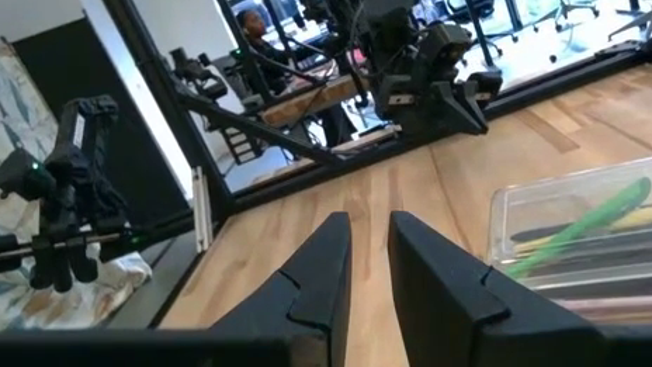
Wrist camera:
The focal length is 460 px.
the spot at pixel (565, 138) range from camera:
56cm.
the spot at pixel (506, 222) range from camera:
45cm.
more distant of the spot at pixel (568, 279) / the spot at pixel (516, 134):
The spot at pixel (516, 134).
